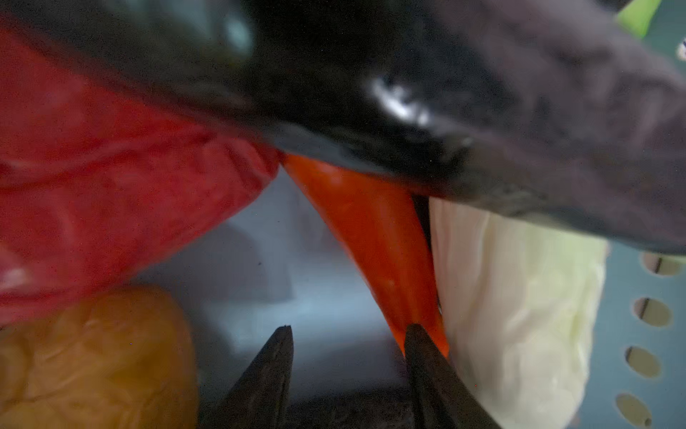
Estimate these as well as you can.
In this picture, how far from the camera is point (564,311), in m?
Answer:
Measured from the camera, point (564,311) is 0.065 meters away.
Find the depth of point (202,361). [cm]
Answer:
Point (202,361) sits 10.3 centimeters from the camera.
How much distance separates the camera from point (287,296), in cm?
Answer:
Point (287,296) is at a depth of 11.2 centimeters.
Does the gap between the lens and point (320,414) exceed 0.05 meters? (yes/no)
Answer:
Yes.
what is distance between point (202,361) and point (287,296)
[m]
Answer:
The actual distance between point (202,361) and point (287,296) is close to 0.043 meters.
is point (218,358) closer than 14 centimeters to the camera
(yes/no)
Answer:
Yes.
